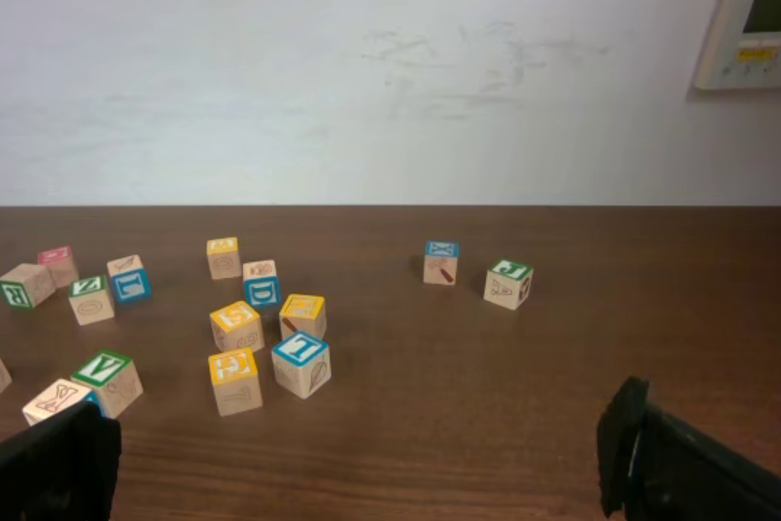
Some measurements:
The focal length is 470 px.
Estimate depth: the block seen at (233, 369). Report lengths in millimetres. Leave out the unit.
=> 315
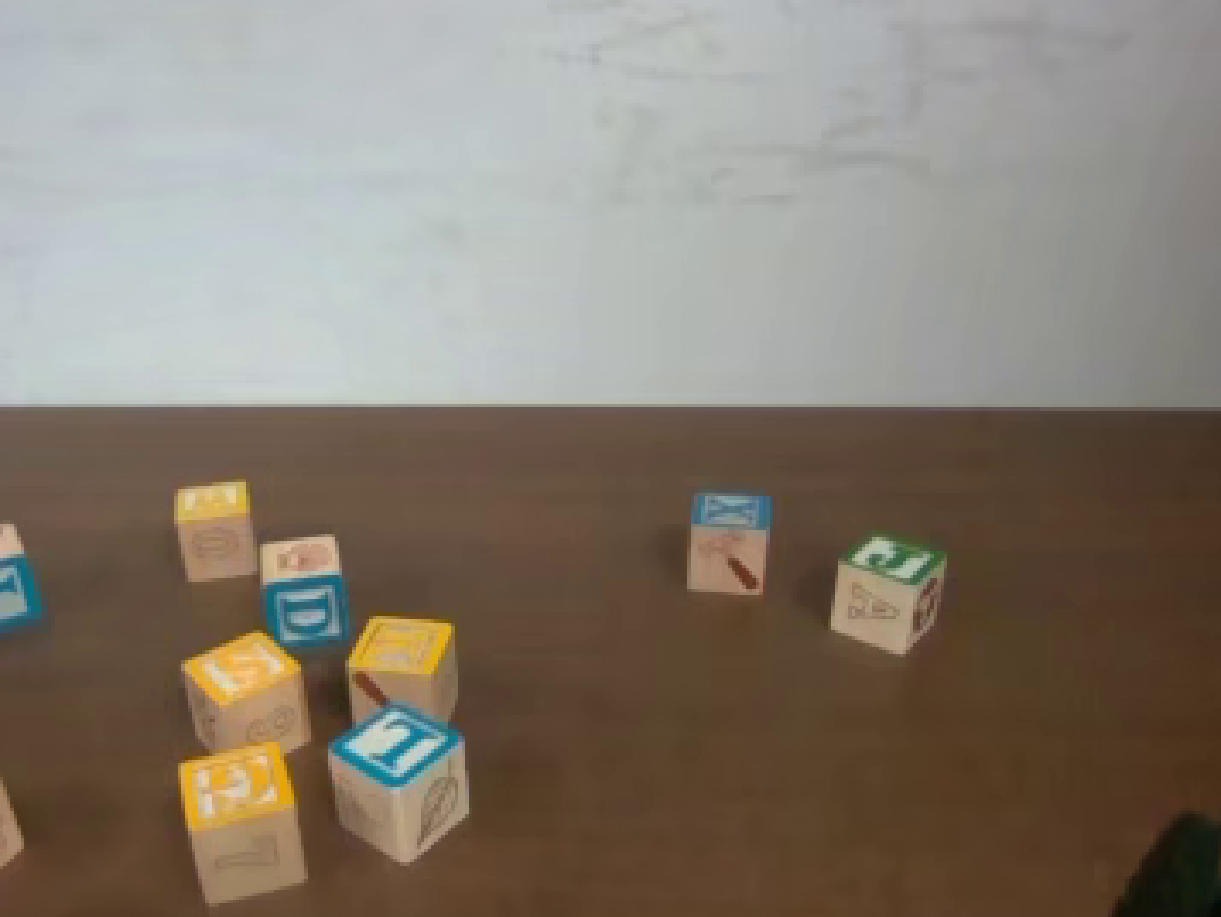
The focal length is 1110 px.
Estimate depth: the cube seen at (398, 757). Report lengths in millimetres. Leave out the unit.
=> 326
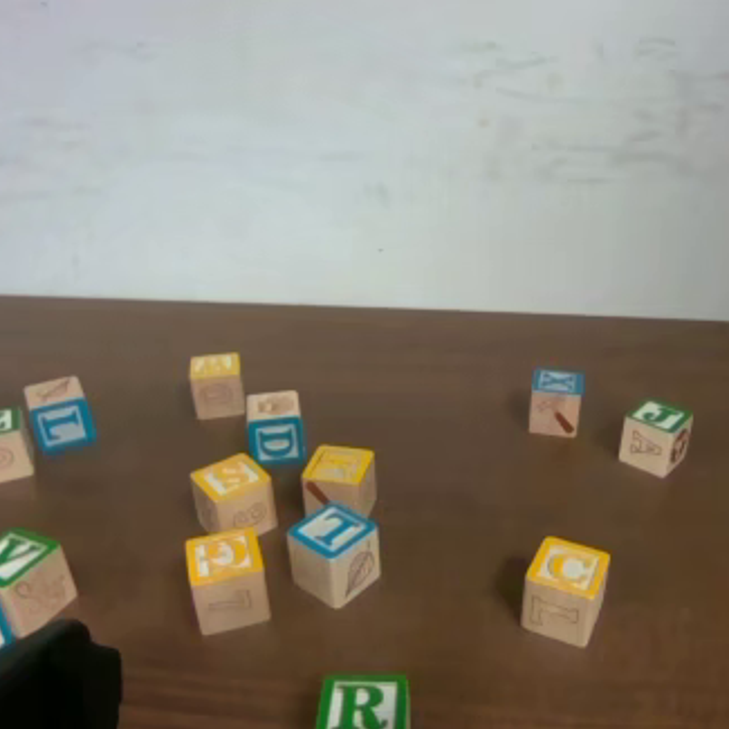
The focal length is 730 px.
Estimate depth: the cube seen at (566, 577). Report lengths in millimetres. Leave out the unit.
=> 306
